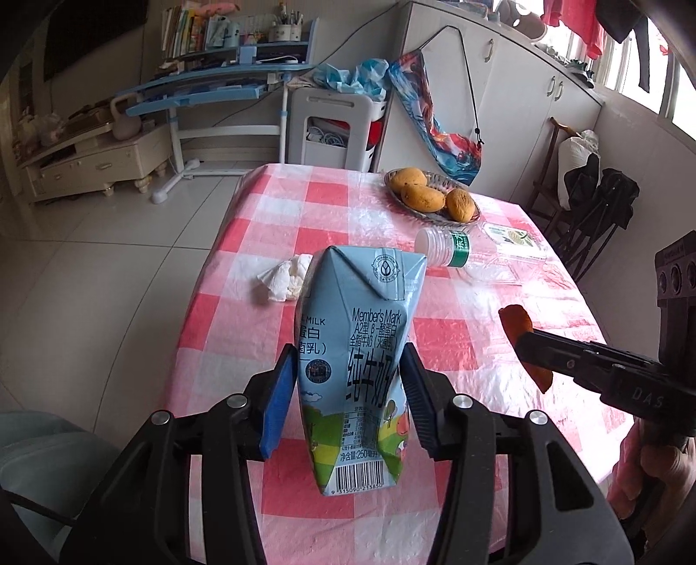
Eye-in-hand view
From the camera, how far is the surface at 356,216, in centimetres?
about 32.3 cm
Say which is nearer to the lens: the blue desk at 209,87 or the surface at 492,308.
the surface at 492,308
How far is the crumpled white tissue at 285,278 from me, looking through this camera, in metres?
about 0.218 m
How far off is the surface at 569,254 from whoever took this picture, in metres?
about 1.015 m
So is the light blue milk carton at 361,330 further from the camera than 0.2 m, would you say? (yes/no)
no
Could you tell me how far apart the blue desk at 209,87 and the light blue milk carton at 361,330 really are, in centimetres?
about 100.6 cm
